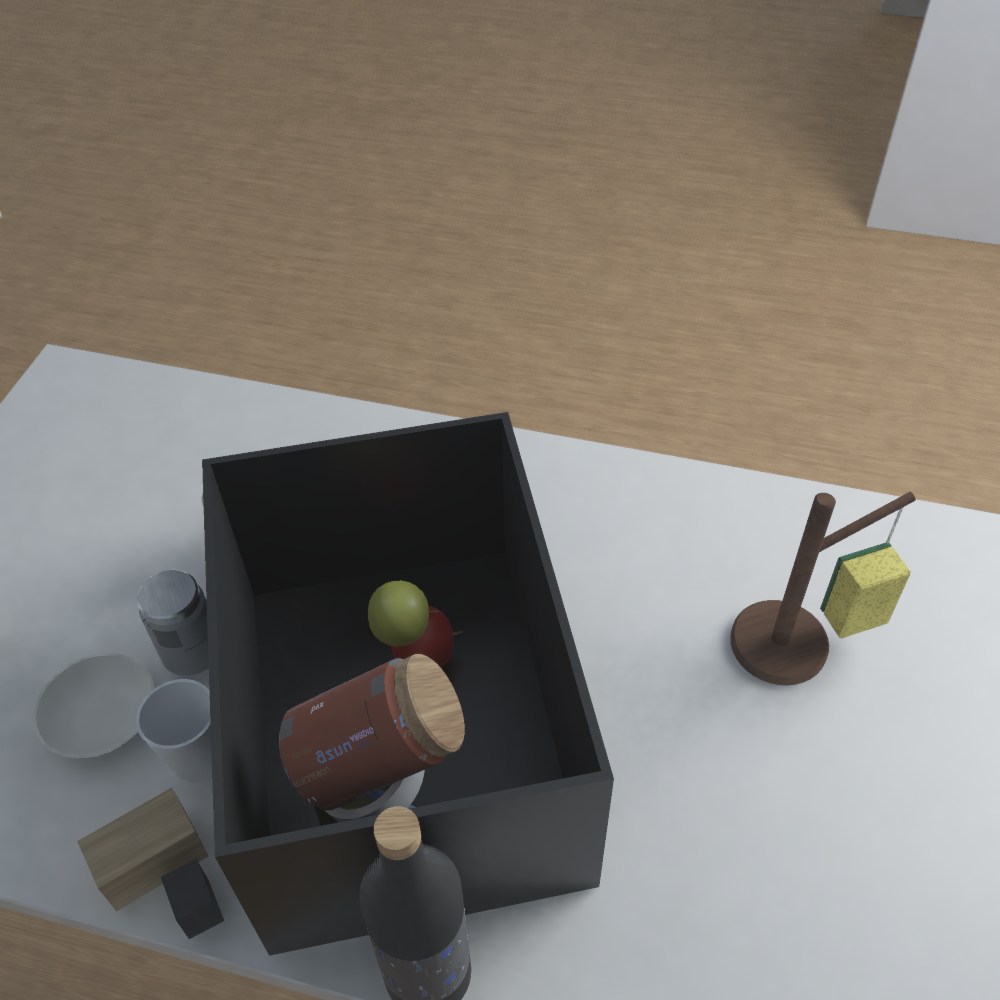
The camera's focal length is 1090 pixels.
How wide is the jar located at (371, 732) from the gripper's point of view?
Options: 38.0 cm | 8.7 cm | 18.1 cm
=> 8.7 cm
What's the overall length of the jar located at (371, 732)?
Options: 14.6 cm | 31.5 cm
=> 14.6 cm
closer to camera: the cup located at (176, 725) or the jar located at (371, 732)?
Options: the jar | the cup
=> the jar
How far back from the lens is the bottle located at (415, 913)?
Options: 49.8 cm | 20.7 cm | 32.1 cm | 77.4 cm
=> 77.4 cm
